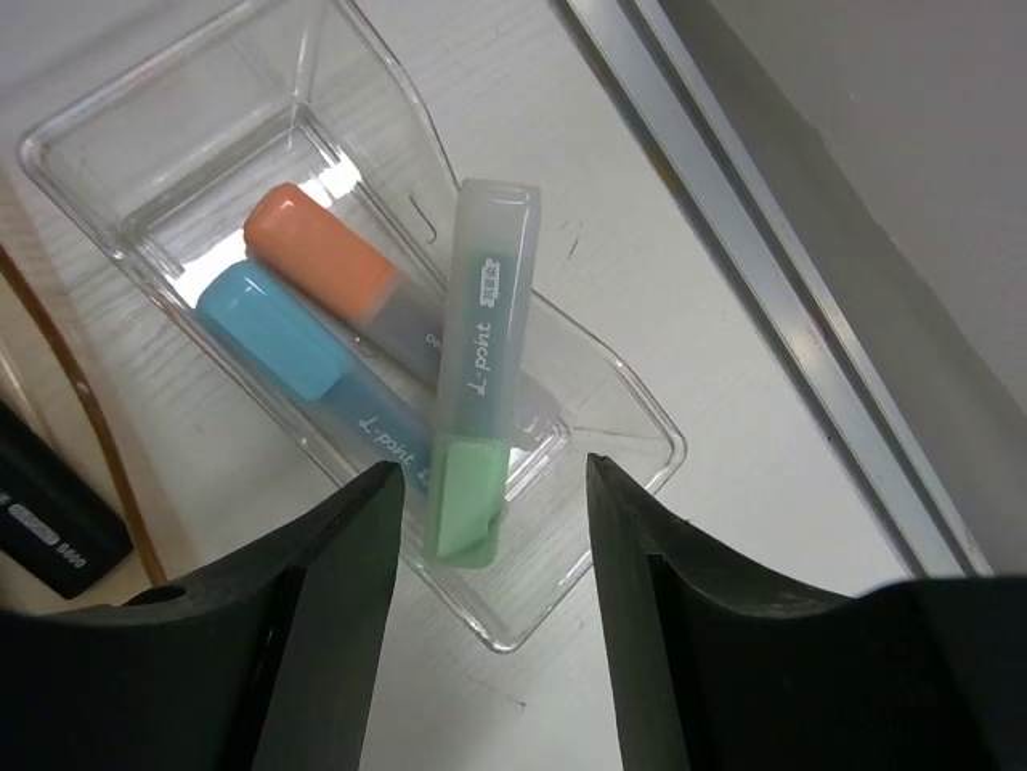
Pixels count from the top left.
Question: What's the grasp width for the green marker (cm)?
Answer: 2

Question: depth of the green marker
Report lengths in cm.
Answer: 16

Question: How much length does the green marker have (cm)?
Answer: 11

